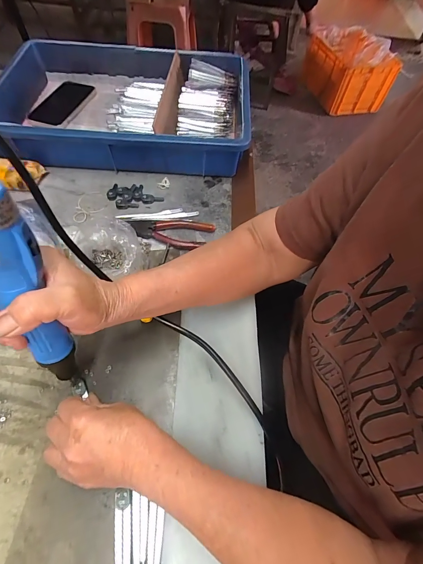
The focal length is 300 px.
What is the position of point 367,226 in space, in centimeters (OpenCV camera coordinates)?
(11.9, -4.2, 22.9)

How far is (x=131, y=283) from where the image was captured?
0.275m

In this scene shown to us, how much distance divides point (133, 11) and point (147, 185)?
120.8 cm

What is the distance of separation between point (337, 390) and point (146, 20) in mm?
1605

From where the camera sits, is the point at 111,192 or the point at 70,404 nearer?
the point at 70,404

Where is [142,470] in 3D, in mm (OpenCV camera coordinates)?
(-56, 154, 246)

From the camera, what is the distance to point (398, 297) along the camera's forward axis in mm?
214

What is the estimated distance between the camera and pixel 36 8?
1689mm

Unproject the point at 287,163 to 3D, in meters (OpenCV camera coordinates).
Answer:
(0.358, -0.557, 1.414)

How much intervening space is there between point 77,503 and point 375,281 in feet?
1.078

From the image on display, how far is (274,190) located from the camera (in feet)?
4.368

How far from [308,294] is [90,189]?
382mm

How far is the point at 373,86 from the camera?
4.674 ft

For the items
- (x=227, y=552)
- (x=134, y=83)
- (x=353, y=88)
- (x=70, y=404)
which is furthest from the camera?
(x=353, y=88)

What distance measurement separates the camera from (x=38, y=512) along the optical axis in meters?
0.276

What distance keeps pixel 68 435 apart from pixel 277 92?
6.033ft

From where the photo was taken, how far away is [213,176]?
1.665ft

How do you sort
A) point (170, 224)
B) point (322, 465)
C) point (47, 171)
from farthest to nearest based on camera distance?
point (47, 171), point (170, 224), point (322, 465)

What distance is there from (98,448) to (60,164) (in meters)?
0.445

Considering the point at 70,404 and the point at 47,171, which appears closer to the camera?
the point at 70,404

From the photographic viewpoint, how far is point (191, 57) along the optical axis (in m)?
0.565

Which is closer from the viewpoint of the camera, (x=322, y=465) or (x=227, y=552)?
(x=227, y=552)

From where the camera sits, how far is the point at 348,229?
0.241 m
